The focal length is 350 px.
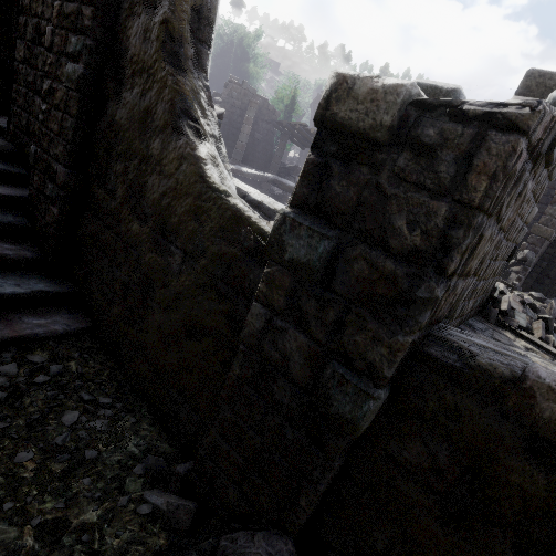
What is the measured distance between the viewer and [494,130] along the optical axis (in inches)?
74.3

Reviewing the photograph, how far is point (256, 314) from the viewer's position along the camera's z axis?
10.2 ft

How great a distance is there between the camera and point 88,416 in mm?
4462

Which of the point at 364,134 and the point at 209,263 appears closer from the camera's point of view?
the point at 364,134

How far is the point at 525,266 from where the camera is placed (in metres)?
13.4

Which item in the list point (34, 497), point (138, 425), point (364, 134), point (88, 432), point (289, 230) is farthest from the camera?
point (138, 425)

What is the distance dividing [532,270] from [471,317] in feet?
42.3

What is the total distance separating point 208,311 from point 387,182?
2.44 metres

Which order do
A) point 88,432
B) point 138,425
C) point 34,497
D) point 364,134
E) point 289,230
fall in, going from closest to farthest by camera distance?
point 364,134 → point 289,230 → point 34,497 → point 88,432 → point 138,425

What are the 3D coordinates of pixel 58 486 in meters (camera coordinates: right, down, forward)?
(-2.12, 2.03, 3.53)

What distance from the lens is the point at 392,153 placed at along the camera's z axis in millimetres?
2271

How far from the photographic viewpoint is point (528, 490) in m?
2.06

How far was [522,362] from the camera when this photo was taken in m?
2.36

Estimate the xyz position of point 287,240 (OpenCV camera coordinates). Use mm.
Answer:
(85, -294, 2811)

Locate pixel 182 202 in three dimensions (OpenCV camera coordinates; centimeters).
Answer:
(-109, -87, 427)

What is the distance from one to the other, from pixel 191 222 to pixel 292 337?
2.03 meters

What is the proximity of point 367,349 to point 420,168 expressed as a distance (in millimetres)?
1246

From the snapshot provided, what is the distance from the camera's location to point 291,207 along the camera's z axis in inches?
111

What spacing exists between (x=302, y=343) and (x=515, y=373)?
60.1 inches

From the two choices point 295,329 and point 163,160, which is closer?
point 295,329

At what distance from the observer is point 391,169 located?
228 cm

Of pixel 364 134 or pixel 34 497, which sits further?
pixel 34 497

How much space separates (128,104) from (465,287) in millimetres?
4794
